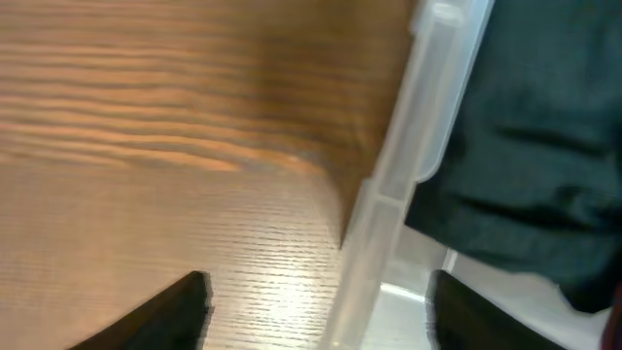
The dark garment located at 530,146 is at a depth of 21.1 cm.
The surface at 254,162 is at a depth of 21.6 cm.
The surface at 490,57 is at a depth of 20.8 cm.
